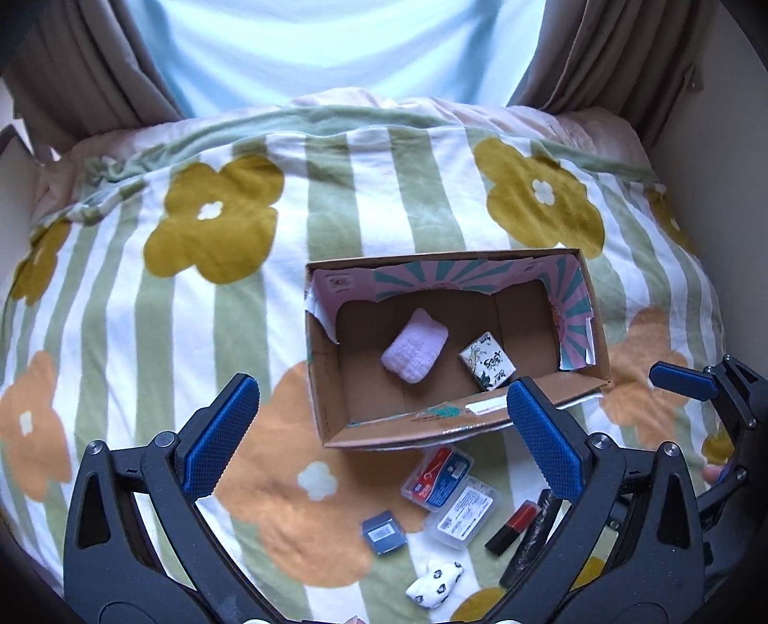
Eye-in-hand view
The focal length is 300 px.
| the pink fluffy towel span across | 5.1 centimetres |
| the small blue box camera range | 25.2 centimetres |
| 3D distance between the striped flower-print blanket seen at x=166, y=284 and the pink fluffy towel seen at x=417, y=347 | 35.7 centimetres |
